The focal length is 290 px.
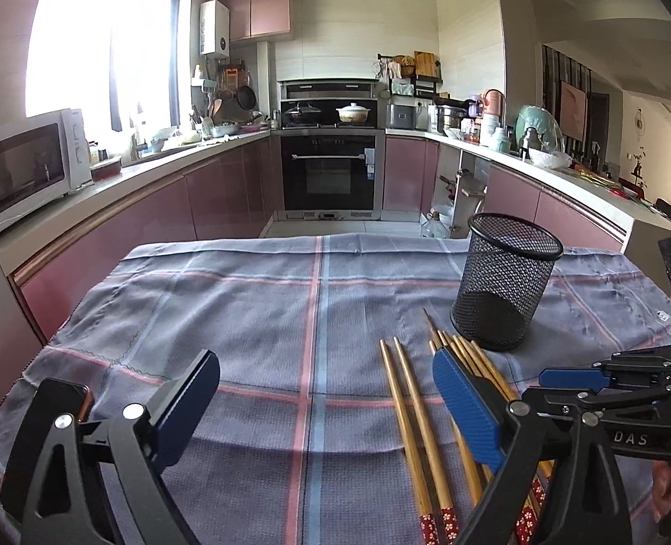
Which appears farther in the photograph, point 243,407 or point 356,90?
point 356,90

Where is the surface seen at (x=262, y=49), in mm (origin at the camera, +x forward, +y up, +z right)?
(2022, 2116, -665)

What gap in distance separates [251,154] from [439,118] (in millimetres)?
1379

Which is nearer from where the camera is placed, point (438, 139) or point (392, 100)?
point (438, 139)

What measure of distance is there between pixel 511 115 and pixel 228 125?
6.380 ft

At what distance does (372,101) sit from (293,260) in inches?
98.54

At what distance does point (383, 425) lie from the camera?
0.17 metres

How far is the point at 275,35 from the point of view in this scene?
1.87m

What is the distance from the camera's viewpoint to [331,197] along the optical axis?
7.724 feet

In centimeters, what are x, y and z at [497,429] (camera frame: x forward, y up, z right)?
(6.4, -4.6, 4.8)

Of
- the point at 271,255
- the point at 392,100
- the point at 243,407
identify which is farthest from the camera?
the point at 392,100

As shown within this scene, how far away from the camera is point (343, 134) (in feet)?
6.78

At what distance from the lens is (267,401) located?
0.584 ft

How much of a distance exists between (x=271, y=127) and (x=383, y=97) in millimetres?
1093

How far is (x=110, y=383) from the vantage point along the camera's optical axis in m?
0.17

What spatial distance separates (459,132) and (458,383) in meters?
1.91

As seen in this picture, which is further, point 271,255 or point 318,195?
point 318,195

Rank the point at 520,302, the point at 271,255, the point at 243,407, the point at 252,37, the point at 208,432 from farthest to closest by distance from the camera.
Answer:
the point at 252,37
the point at 271,255
the point at 520,302
the point at 243,407
the point at 208,432

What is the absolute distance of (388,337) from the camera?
239 millimetres

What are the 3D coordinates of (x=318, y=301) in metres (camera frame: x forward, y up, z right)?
(0.281, -0.029, -0.017)

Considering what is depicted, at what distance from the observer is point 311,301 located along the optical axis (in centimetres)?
28.1

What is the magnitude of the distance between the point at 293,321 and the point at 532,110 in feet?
5.76

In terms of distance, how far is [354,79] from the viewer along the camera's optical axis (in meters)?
2.21
